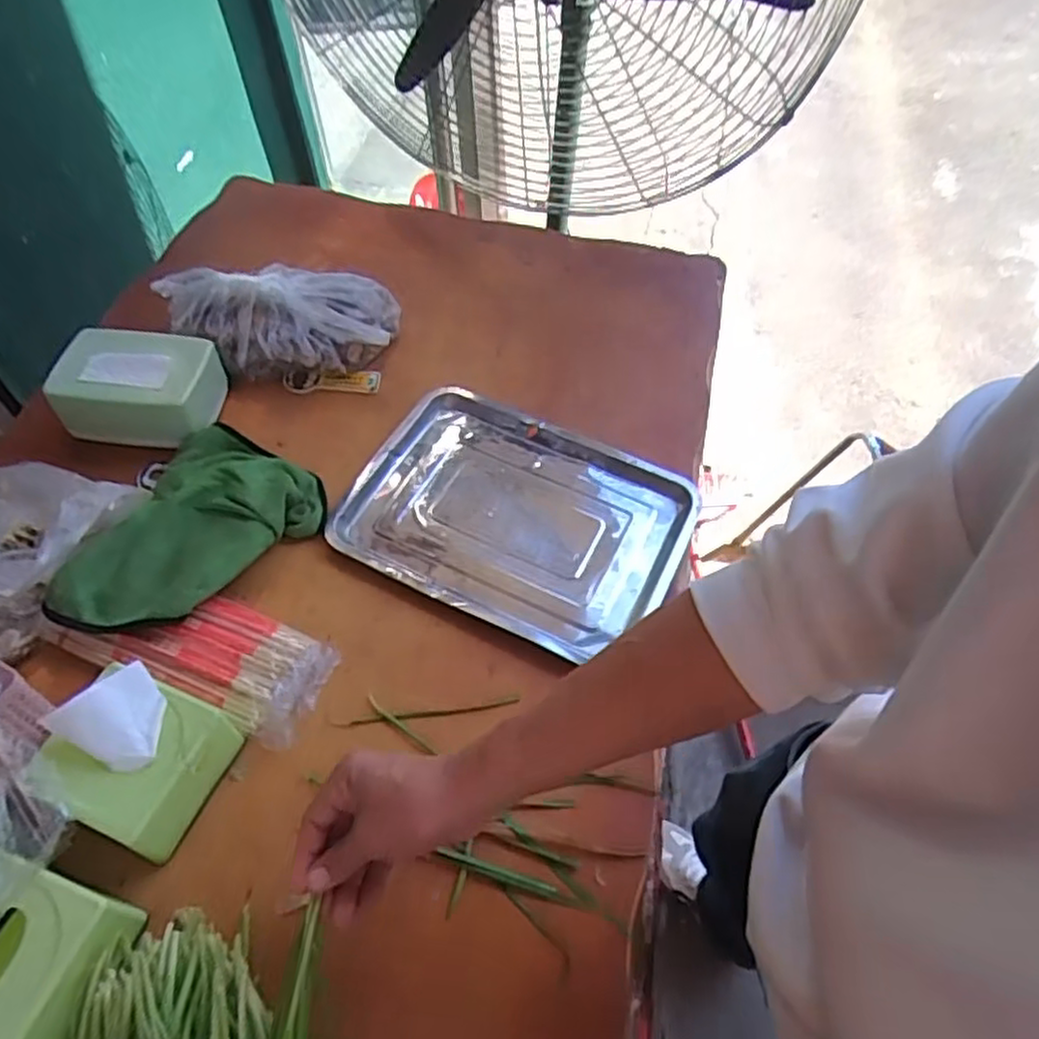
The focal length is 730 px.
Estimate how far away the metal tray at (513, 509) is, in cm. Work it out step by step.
Edge pixels: (374, 454), (669, 589)
True span: about 34.9 cm
Span in the image = sqrt((669 - 374)^2 + (589 - 454)^2) = 324 px
Depth = focal length * true span / span in the image = 730 * 34.9 / 324 = 78.6 cm
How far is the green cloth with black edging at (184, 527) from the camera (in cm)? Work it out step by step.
Edge pixels: (47, 616), (291, 462)
True span: about 28.4 cm
Span in the image = sqrt((291 - 47)^2 + (616 - 462)^2) = 289 px
Depth = focal length * true span / span in the image = 730 * 28.4 / 289 = 71.7 cm
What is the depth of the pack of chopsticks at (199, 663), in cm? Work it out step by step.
Edge pixels: (42, 618), (292, 735)
True span: about 25.4 cm
Span in the image = sqrt((292 - 42)^2 + (735 - 618)^2) = 276 px
Depth = focal length * true span / span in the image = 730 * 25.4 / 276 = 67.2 cm
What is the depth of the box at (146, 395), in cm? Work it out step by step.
Edge pixels: (44, 382), (225, 399)
True span: about 20.1 cm
Span in the image = sqrt((225 - 44)^2 + (399 - 382)^2) = 182 px
Depth = focal length * true span / span in the image = 730 * 20.1 / 182 = 80.6 cm
